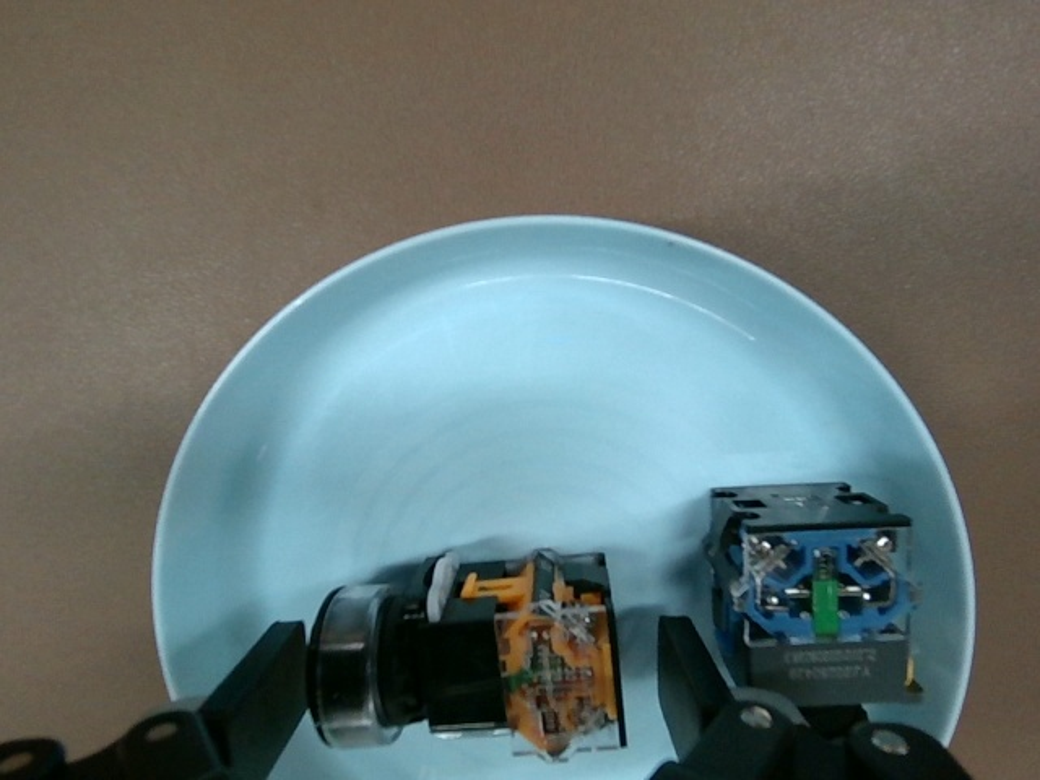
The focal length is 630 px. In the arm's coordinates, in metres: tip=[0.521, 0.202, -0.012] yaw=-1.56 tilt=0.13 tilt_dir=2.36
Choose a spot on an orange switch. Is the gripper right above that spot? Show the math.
Orange switch: pixel (488, 650)
Where the gripper would land: (485, 635)
Offset right in the image ≈ 0.006 m
Offset up in the image ≈ 0.015 m, after correcting for the viewing angle (in raw pixels, the point is below the landing spot)
Image right, in the arm's axes = (cos(yaw), sin(yaw)) = (cos(-1.56), sin(-1.56)) = (0.011, -1.000)
Image up, in the arm's axes = (-sin(yaw), cos(yaw)) = (1.000, 0.011)
Move = offset right × image right + offset up × image up = 0.006 × (0.011, -1.000) + 0.015 × (1.000, 0.011) = (0.015, -0.006) m
New position = tip + move = (0.521, 0.202) + (0.015, -0.006) = (0.536, 0.196) m
Distance to move = √(0.015² + (-0.006)²) = 0.016 m
Lined up (within 0.02 m)? 0.016 < 0.02, so yes
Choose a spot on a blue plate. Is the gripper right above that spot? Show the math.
Blue plate: pixel (551, 408)
Where the gripper would land: (485, 635)
Offset right in the image ≈ 0.019 m
Offset up in the image ≈ 0.061 m
Image right, in the arm's axes = (cos(yaw), sin(yaw)) = (cos(-1.56), sin(-1.56)) = (0.011, -1.000)
Image up, in the arm's axes = (-sin(yaw), cos(yaw)) = (1.000, 0.011)
Move = offset right × image right + offset up × image up = 0.019 × (0.011, -1.000) + 0.061 × (1.000, 0.011) = (0.061, -0.018) m
New position = tip + move = (0.521, 0.202) + (0.061, -0.018) = (0.582, 0.184) m
Distance to move = √(0.061² + (-0.018)²) = 0.064 m
Lined up (within 0.02 m)? 0.064 ≥ 0.02, so no
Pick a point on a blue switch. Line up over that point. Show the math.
Blue switch: pixel (814, 603)
Where the gripper would land: (485, 635)
Offset right in the image ≈ 0.072 m
Offset up in the image ≈ 0.026 m
Image right, in the arm's axes = (cos(yaw), sin(yaw)) = (cos(-1.56), sin(-1.56)) = (0.011, -1.000)
Image up, in the arm's axes = (-sin(yaw), cos(yaw)) = (1.000, 0.011)
Move = offset right × image right + offset up × image up = 0.072 × (0.011, -1.000) + 0.026 × (1.000, 0.011) = (0.027, -0.072) m
New position = tip + move = (0.521, 0.202) + (0.027, -0.072) = (0.548, 0.130) m
Distance to move = √(0.027² + (-0.072)²) = 0.077 m
Lined up already (within 0.02 m)? 0.077 ≥ 0.02, so no
